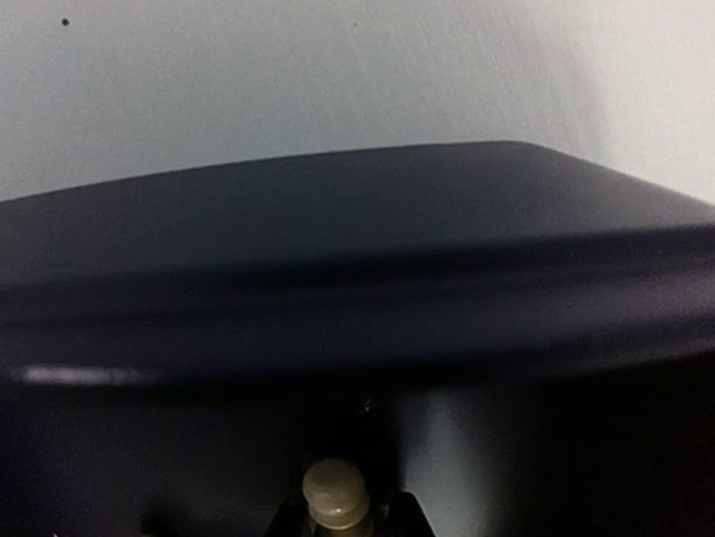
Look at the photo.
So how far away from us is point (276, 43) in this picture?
Point (276, 43) sits 69 millimetres from the camera.
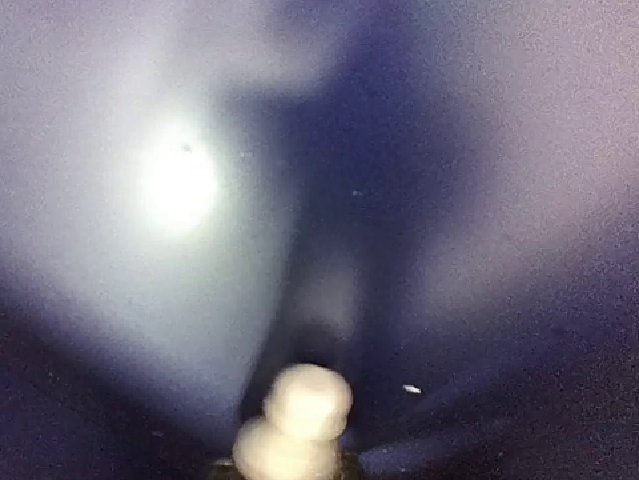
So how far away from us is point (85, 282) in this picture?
Point (85, 282) sits 79 millimetres from the camera.
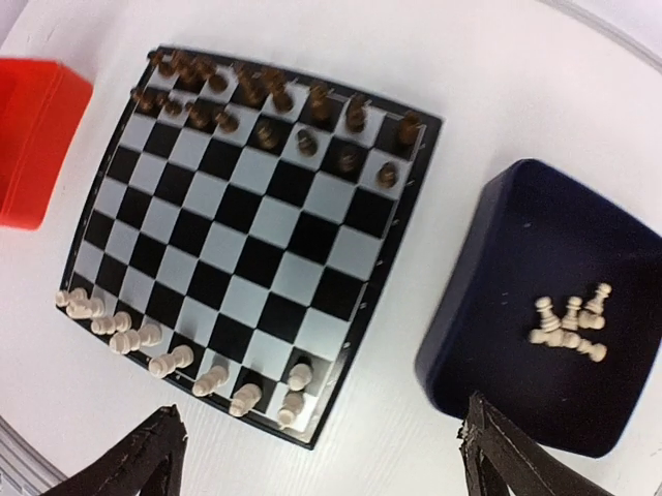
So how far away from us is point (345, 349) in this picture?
Point (345, 349) sits 253 millimetres from the camera.
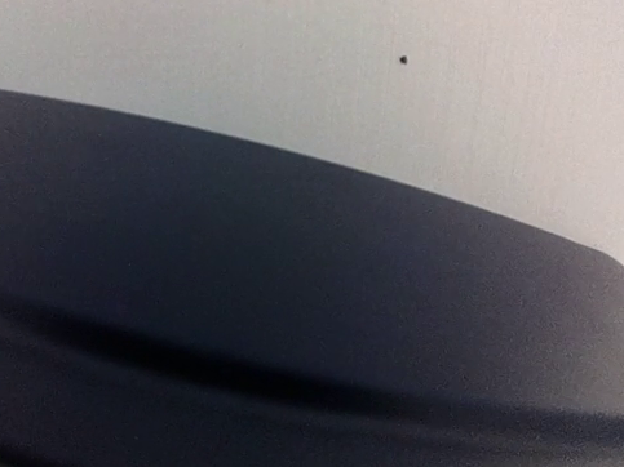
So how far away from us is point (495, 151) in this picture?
Point (495, 151) sits 71 millimetres from the camera.
